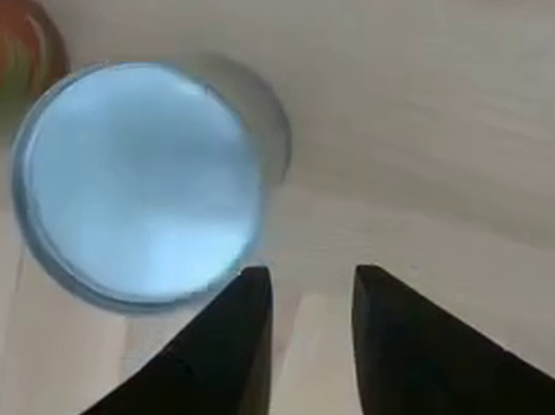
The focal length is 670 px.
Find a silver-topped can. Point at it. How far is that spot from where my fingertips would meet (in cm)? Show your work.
Where the fingertips would meet: pixel (308, 291), depth ≈ 11.0 cm
Silver-topped can: pixel (142, 183), depth ≈ 17.5 cm
Ahead = object depth − fingertip depth = 17.5 − 11.0 = 6.5 cm
Right of the fingertips ≈ -3.7 cm
Down from the fingertips ≈ -1.7 cm
Straight-line distance = √(ahead² + right² + down²) = √(6.5² + (-3.7)² + (-1.7)²) = 7.7 cm
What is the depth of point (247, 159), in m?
0.165
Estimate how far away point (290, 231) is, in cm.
27.0
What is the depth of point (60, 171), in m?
0.176
